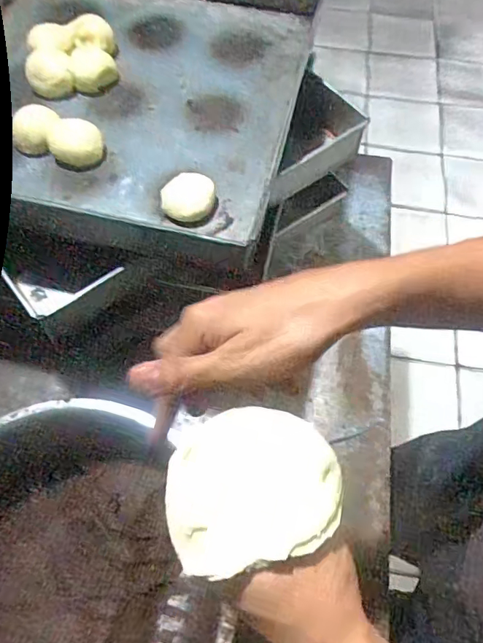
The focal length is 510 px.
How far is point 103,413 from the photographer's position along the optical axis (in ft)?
1.883

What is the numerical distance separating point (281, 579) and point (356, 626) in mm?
47

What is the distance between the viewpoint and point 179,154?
60.0cm

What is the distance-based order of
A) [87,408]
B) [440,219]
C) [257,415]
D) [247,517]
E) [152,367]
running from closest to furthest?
[247,517], [257,415], [152,367], [87,408], [440,219]

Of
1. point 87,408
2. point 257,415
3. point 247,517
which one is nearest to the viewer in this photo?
point 247,517

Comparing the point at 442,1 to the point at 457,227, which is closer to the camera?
the point at 457,227

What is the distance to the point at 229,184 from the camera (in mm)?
576

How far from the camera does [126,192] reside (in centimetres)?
57.3

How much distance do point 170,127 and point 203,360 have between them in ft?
1.391

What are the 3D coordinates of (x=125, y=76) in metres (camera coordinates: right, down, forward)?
(-0.150, -0.318, 0.658)

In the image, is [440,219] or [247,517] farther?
[440,219]

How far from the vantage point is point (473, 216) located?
179.2cm

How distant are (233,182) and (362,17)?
194.2 cm

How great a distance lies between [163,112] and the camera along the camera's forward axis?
2.096ft

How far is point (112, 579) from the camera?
58.3 cm

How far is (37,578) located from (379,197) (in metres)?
0.736

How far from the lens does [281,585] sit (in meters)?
0.248

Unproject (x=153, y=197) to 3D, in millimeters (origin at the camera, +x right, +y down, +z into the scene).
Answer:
(-98, -138, 566)

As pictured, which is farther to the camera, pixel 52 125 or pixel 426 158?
pixel 426 158

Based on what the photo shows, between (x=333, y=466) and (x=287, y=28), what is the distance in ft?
2.100

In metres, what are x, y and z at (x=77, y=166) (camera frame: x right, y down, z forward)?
(-0.189, -0.179, 0.586)

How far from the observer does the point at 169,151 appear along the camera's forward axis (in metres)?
0.605

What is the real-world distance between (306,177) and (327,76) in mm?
1793
